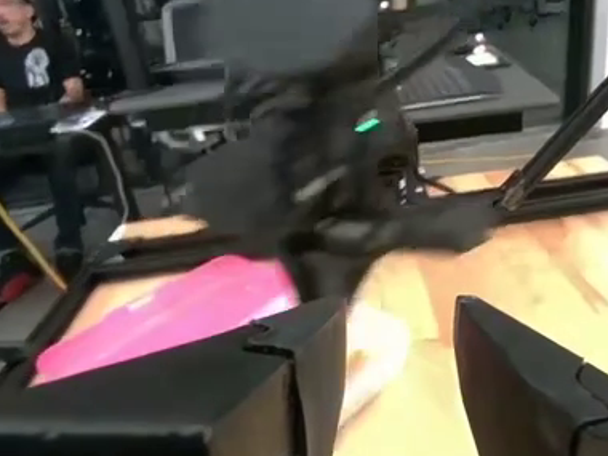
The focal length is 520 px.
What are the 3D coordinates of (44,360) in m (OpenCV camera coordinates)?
(-0.230, 0.119, 0.484)

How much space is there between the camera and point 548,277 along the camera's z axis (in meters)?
0.50

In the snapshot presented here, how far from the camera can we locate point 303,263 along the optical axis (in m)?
0.28

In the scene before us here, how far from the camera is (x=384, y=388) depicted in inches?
16.27

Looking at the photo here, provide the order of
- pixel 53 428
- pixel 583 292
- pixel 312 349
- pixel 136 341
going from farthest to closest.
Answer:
pixel 136 341, pixel 583 292, pixel 312 349, pixel 53 428

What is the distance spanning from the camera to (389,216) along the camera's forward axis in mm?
259

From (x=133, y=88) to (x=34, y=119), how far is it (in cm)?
100.8

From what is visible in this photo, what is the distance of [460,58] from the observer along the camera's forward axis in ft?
3.79

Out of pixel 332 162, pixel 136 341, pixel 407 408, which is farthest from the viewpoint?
pixel 136 341

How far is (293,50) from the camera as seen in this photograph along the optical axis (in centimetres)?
19.9

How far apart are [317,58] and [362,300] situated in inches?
14.36

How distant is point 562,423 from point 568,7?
3.53 m

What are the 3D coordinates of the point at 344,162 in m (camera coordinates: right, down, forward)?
(0.020, -0.032, 0.251)

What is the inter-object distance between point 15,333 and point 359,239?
89.65 inches

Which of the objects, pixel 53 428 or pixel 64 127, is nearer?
pixel 53 428

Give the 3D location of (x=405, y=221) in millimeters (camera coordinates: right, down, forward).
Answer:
(50, -3, 250)

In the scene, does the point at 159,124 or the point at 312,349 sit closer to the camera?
the point at 312,349

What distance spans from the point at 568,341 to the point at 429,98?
1.897 ft

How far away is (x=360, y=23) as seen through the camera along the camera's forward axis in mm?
194

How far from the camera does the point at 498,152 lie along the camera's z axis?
84.1cm

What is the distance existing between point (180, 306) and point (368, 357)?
0.23 metres

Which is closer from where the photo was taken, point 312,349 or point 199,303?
point 312,349

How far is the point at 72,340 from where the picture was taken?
506 millimetres
